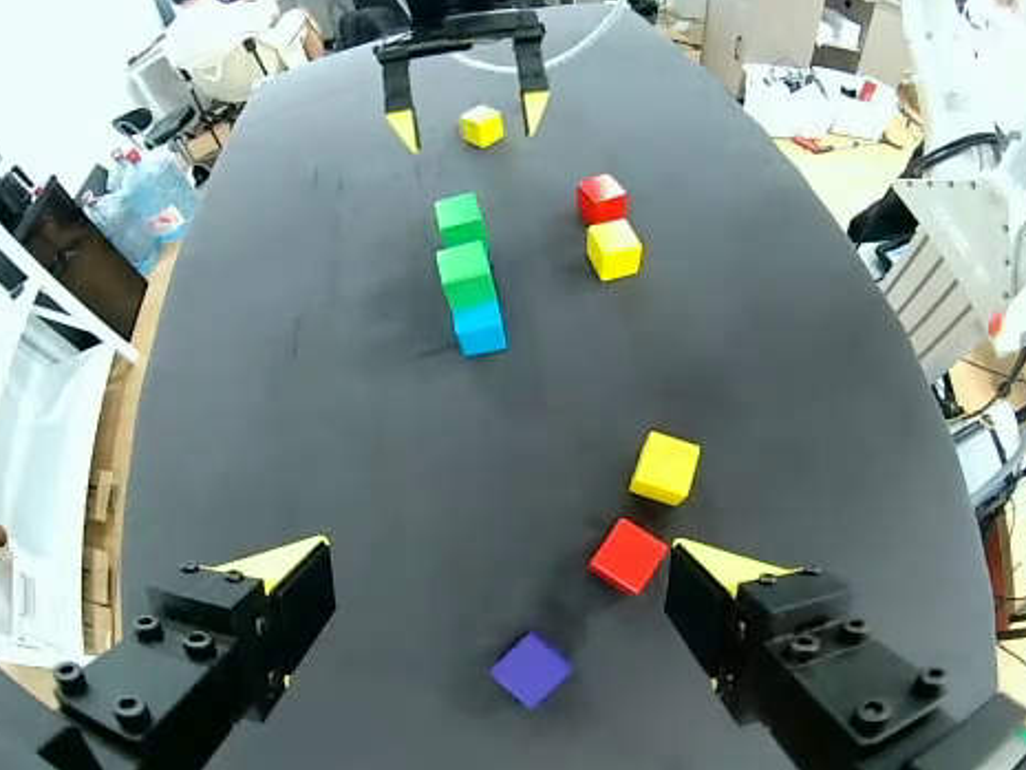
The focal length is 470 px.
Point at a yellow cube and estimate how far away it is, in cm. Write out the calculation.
Pixel: (665, 471)
Opposite edges: (655, 500), (676, 439)
Apparent span = √((676 − 655)² + (500 − 439)²) = 65 px
Physical span ≈ 3.5 cm
Depth = focal length × physical span / apparent span = 470 × 3.5 / 65 = 25.3 cm
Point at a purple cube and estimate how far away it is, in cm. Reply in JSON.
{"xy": [532, 669], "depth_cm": 19.9}
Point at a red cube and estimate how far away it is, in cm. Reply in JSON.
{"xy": [625, 559], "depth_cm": 22.0}
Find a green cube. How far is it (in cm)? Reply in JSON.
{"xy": [464, 268], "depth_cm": 28.3}
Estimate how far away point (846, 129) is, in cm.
149.0
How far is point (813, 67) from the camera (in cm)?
146.6
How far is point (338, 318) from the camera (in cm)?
35.3
